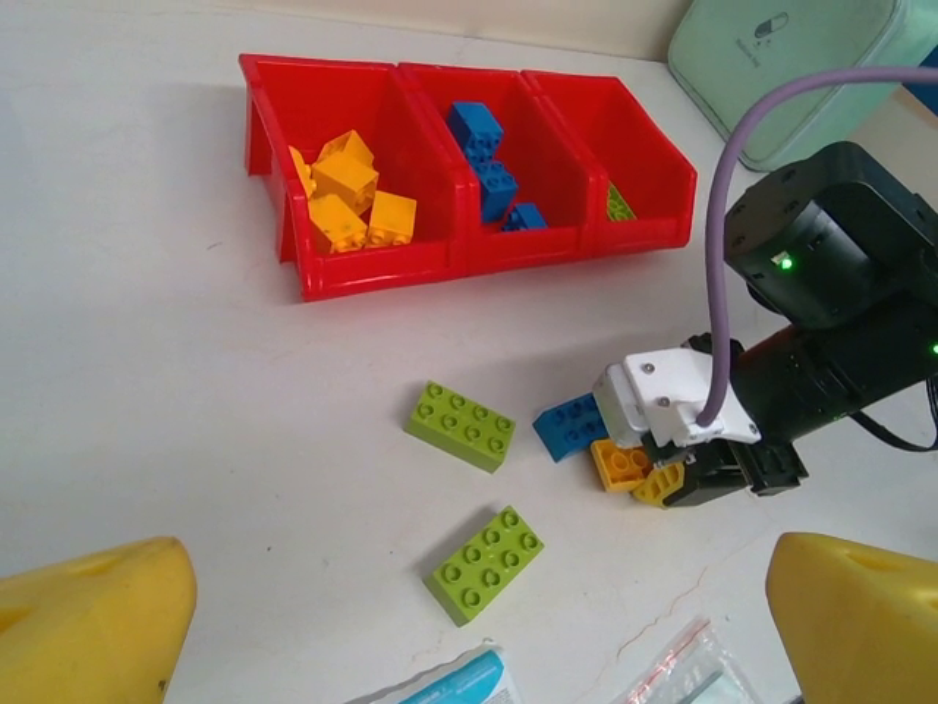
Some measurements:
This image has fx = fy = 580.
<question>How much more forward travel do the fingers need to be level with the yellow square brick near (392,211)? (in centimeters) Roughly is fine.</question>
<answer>35 cm</answer>
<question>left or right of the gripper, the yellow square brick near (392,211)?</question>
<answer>left</answer>
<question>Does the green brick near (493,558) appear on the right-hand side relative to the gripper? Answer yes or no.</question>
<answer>yes</answer>
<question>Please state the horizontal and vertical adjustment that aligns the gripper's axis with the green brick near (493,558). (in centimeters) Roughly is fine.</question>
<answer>right 1 cm; down 17 cm</answer>
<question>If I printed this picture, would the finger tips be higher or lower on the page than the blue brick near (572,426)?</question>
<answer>lower</answer>
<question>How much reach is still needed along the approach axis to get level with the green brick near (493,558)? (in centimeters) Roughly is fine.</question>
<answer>17 cm</answer>
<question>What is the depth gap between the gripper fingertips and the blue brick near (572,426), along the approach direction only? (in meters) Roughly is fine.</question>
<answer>0.26 m</answer>
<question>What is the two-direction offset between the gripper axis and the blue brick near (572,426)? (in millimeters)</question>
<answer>right 66 mm; down 141 mm</answer>
